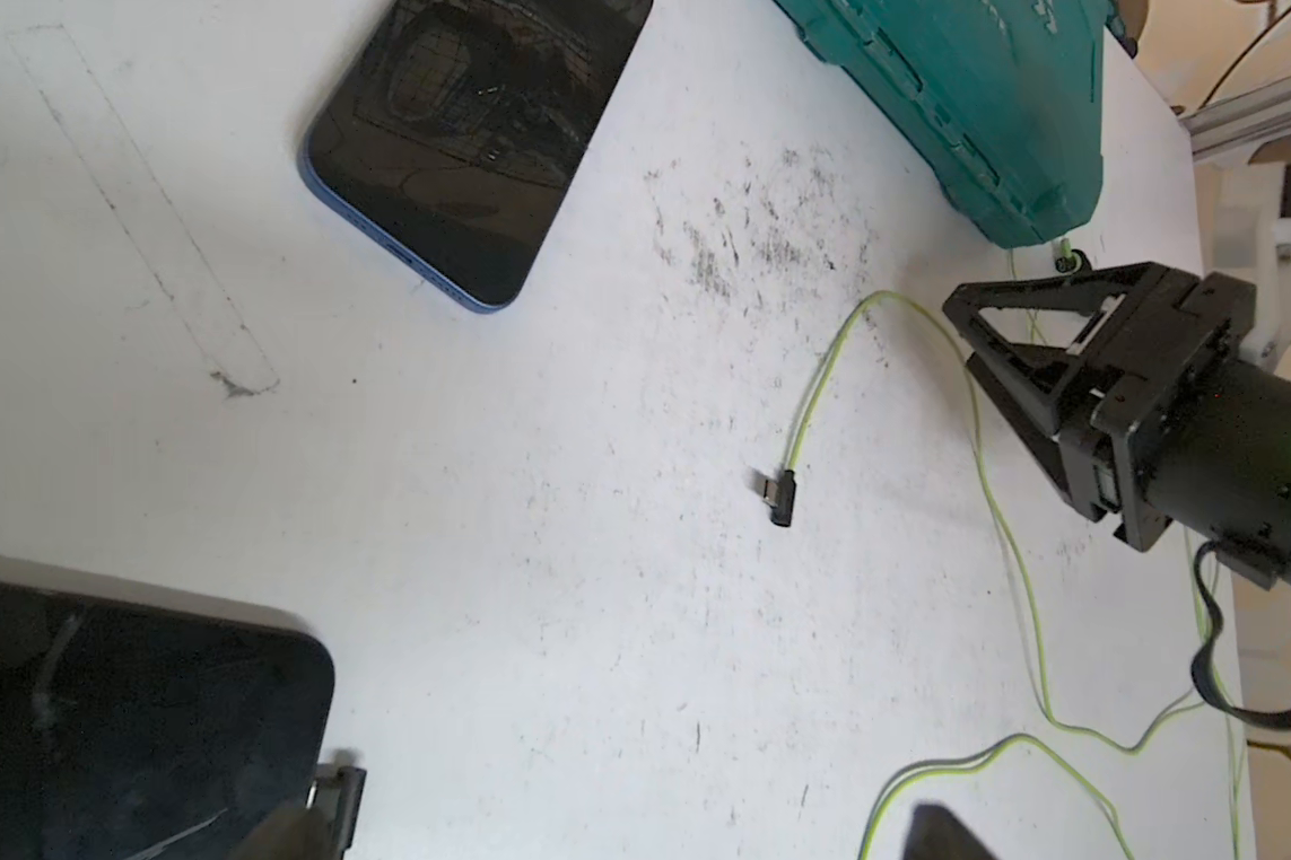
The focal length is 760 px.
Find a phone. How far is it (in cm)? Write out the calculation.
Pixel: (456, 121)
Opposite edges: (393, 4), (592, 134)
Size in the image = √((592 - 393)² + (134 - 4)²) = 238 px
True size ≈ 7.0 cm
Depth = focal length × true size / size in the image = 760 × 7.0 / 238 = 22.4 cm
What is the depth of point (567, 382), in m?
0.25
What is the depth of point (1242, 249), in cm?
31.5
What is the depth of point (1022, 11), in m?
0.38
